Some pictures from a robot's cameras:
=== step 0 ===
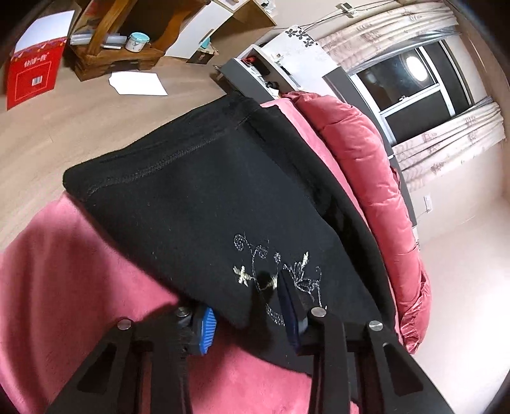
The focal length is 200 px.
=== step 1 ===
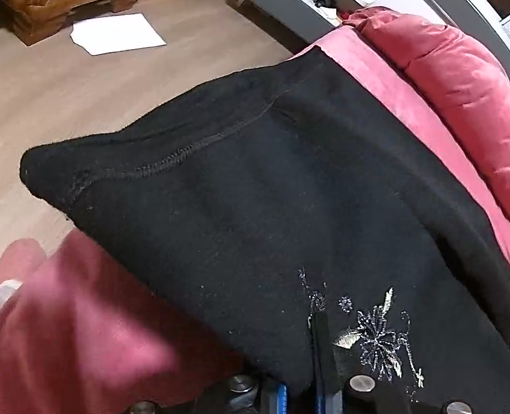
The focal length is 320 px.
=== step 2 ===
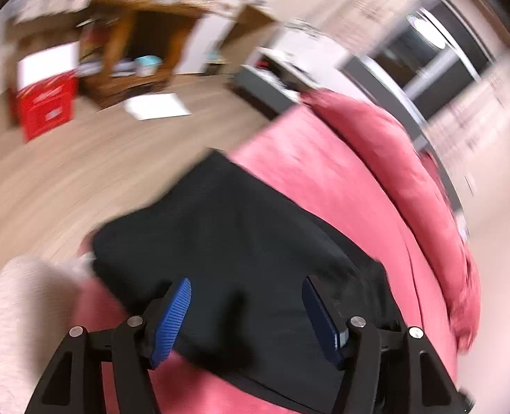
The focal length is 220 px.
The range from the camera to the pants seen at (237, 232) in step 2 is 198 millimetres.
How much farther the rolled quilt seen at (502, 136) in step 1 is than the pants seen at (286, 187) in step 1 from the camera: 351 millimetres.
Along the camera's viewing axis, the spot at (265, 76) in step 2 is 1399 millimetres out.
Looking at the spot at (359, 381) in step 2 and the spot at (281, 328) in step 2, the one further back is the spot at (281, 328) in step 2.
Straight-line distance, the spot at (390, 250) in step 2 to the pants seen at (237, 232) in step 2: 418 millimetres.
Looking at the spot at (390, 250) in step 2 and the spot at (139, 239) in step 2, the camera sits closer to the spot at (139, 239) in step 2.
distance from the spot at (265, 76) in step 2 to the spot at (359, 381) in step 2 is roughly 1711 millimetres
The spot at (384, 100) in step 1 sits 436 millimetres from the camera.
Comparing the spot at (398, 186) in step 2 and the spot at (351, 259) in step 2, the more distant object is the spot at (398, 186) in step 2.
